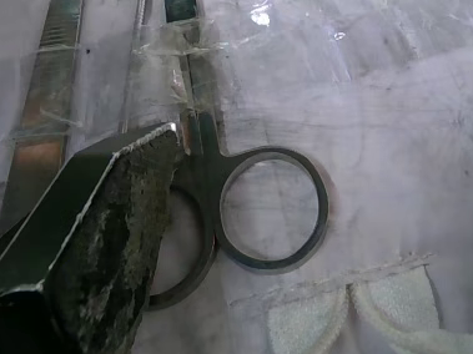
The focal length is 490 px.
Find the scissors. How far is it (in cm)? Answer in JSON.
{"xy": [206, 172], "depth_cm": 10.2}
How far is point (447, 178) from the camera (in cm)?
10.0
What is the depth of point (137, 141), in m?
0.09
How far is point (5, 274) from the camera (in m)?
0.06
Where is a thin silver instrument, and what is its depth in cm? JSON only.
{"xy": [43, 127], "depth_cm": 11.0}
